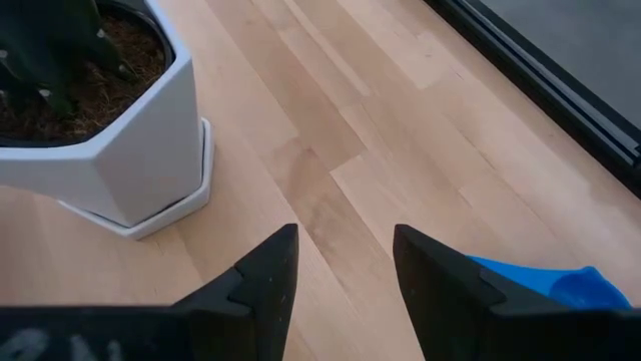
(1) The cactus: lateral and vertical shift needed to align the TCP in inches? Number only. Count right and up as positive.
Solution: -5.3, 2.5
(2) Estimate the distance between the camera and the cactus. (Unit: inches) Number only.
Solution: 5.9
